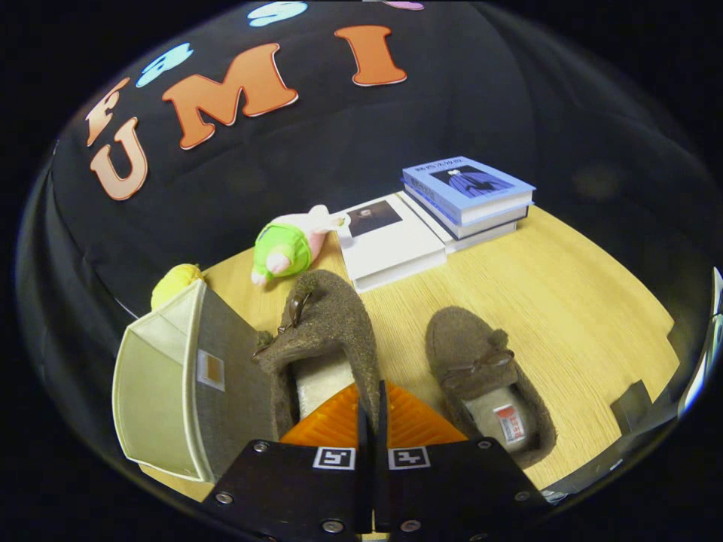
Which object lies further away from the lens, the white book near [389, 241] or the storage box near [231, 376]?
the white book
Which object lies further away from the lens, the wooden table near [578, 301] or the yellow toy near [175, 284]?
the yellow toy
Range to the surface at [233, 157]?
55.3 centimetres
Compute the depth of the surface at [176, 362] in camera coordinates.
28.6 centimetres
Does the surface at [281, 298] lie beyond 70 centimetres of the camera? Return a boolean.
false
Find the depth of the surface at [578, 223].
60.6 centimetres
